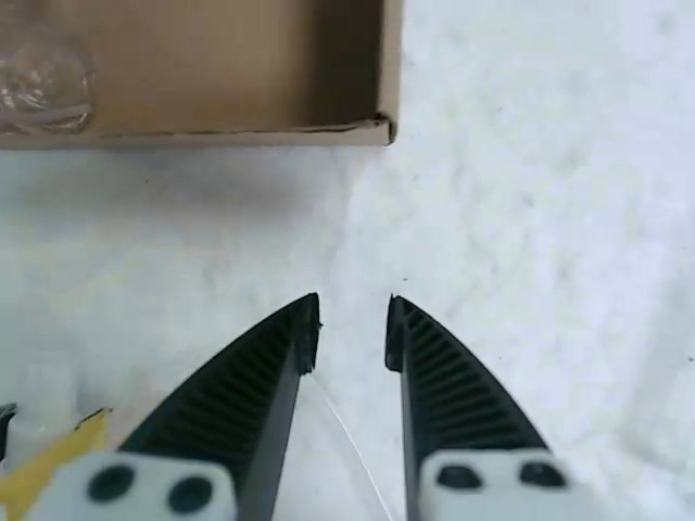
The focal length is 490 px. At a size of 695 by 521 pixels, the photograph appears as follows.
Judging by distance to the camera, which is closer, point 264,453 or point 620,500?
point 264,453

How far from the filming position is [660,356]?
17.2 cm

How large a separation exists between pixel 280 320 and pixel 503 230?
8.8cm

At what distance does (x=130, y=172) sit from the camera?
0.608 feet

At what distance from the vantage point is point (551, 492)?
74 millimetres

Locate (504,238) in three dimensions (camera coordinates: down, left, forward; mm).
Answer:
(-8, -52, 171)

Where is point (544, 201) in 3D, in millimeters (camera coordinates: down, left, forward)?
(-21, -65, 169)

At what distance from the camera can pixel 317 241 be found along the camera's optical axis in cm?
17.8

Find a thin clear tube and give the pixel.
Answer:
[353, 445]

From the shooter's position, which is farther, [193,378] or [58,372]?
[58,372]

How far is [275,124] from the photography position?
0.176 meters

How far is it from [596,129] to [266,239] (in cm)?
12.1

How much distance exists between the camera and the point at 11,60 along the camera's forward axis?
6.71 inches

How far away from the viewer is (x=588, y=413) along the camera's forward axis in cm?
17.6

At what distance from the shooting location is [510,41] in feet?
0.541

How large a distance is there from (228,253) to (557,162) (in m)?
0.122

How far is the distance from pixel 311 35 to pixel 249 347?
11.5cm

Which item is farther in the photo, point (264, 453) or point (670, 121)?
point (670, 121)
